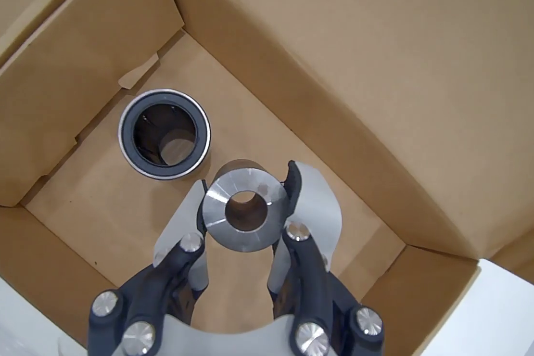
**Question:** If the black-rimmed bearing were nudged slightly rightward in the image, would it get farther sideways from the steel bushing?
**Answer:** No.

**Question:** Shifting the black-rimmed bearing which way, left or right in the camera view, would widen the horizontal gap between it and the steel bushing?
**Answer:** Left.

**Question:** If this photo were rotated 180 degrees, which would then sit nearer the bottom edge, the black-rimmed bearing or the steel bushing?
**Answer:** The black-rimmed bearing.

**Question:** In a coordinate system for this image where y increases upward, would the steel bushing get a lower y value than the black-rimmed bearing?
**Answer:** Yes.

